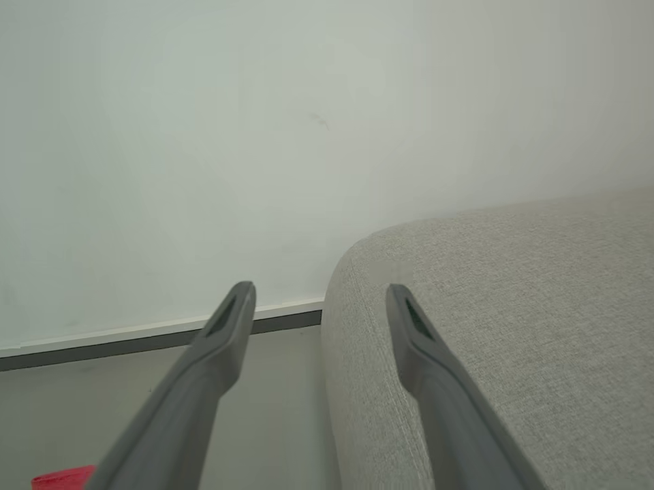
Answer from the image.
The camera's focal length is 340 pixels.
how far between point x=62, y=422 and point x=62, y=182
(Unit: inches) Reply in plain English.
Approximately 17.1 inches.
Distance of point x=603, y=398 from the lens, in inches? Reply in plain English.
That's 6.4 inches.
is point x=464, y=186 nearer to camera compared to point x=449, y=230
No.
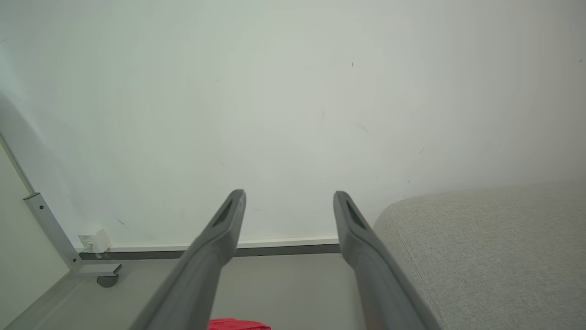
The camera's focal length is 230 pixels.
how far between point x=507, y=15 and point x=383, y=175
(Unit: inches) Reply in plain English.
Approximately 18.0 inches.
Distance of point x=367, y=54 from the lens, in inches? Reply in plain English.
That's 21.0 inches.
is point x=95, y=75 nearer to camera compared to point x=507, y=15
No.
